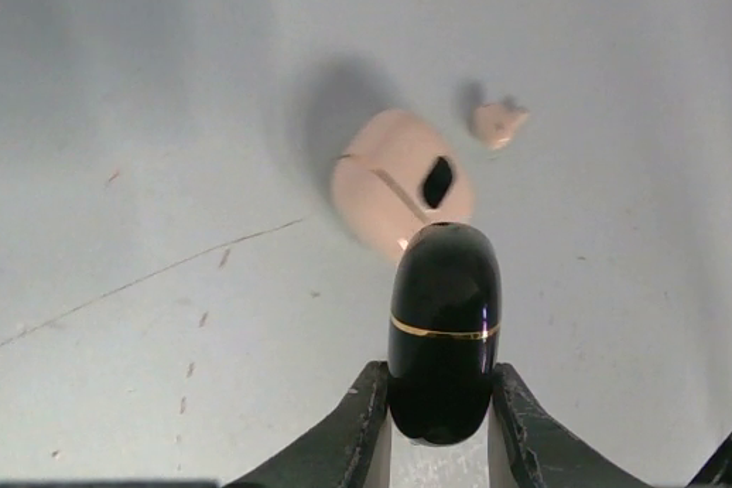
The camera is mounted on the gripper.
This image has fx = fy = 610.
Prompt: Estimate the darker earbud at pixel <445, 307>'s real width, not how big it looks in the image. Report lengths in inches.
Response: ~0.8 in

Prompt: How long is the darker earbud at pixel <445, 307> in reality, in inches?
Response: ~1.8 in

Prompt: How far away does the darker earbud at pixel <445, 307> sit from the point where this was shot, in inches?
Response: ~4.5 in

